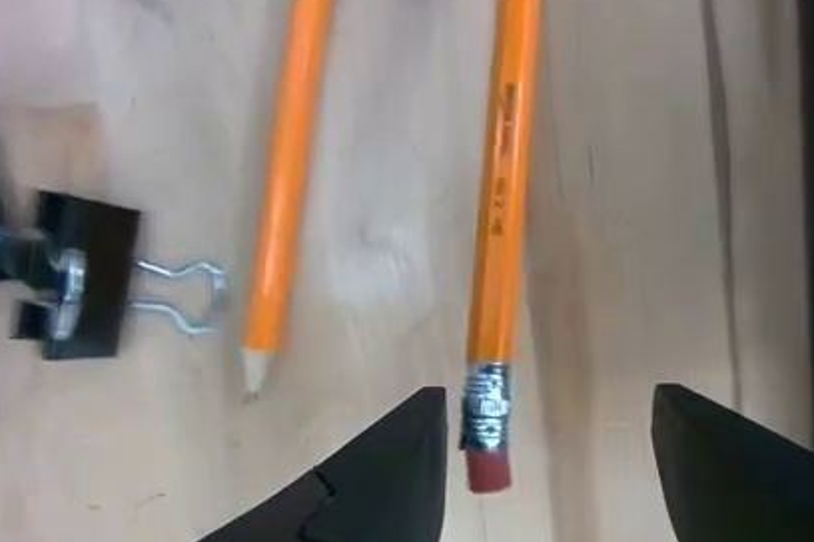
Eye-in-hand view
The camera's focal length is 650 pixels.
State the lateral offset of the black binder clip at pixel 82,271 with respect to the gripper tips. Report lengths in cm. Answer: Left by 9.5 cm.
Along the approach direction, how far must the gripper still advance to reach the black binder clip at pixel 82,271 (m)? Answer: 0.028 m.
